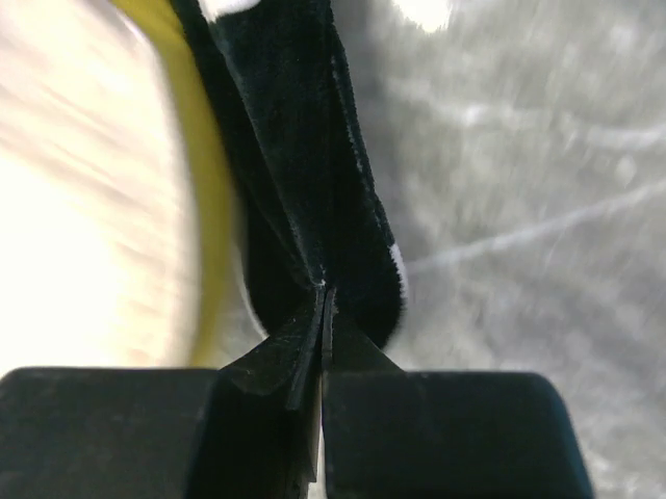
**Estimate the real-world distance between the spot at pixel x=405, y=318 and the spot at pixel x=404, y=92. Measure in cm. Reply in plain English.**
distance from the spot at pixel x=405, y=318 to the spot at pixel x=404, y=92 is roughly 11.2 cm

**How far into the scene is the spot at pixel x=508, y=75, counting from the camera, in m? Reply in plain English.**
From where the picture was taken, the spot at pixel x=508, y=75 is about 0.164 m away.

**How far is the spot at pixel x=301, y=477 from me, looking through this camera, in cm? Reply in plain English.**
The distance from the camera to the spot at pixel x=301, y=477 is 7.6 cm.

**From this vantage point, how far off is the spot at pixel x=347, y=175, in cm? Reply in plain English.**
Seen from the camera, the spot at pixel x=347, y=175 lies at a depth of 16.5 cm.

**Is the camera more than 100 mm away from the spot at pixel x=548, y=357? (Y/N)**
Y

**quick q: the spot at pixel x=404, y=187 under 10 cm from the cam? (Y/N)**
N

